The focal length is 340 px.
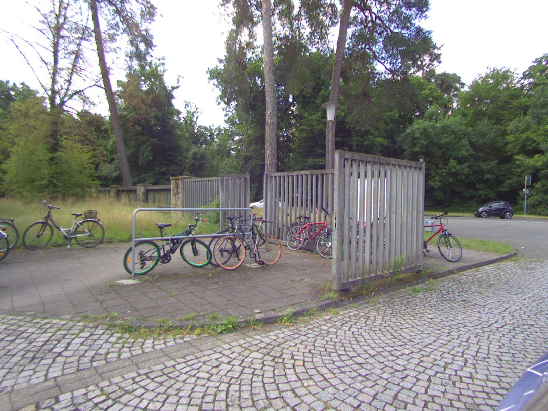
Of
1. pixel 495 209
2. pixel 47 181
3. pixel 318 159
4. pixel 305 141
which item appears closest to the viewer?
pixel 47 181

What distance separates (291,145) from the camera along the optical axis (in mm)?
50574

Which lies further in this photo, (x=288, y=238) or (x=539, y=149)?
(x=539, y=149)

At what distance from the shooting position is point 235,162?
5342cm

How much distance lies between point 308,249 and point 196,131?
69207 millimetres

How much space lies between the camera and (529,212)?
34434 mm

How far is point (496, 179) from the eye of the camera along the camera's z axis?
48.5 m

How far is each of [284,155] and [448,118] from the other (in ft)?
62.3

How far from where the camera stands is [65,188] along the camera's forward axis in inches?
897

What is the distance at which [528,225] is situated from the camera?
2153 cm

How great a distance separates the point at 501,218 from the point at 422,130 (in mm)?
13558

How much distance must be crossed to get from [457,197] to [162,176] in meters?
39.8

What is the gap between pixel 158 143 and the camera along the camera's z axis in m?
47.6

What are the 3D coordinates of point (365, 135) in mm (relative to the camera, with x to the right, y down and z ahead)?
(10950, -8090, 40840)

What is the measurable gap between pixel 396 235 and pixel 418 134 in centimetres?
3586

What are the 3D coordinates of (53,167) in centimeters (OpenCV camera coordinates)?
(-1485, -246, 2252)

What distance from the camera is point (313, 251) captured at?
890 cm

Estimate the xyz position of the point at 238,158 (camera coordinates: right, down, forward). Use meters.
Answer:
(-4.87, -6.17, 45.83)

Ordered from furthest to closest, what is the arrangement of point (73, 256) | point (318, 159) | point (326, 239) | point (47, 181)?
point (318, 159) → point (47, 181) → point (326, 239) → point (73, 256)

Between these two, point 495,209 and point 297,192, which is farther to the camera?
point 495,209

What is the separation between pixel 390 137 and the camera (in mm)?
44163

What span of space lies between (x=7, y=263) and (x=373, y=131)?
3539 cm

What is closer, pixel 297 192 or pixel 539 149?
pixel 297 192
